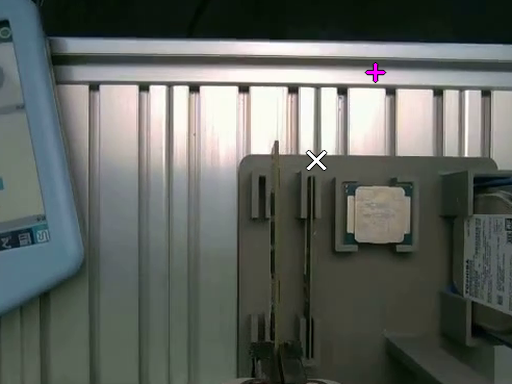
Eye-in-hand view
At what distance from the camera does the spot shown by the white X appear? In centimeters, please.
32.7
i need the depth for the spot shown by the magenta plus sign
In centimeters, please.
34.2
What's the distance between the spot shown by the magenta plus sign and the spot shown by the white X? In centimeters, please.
8.9
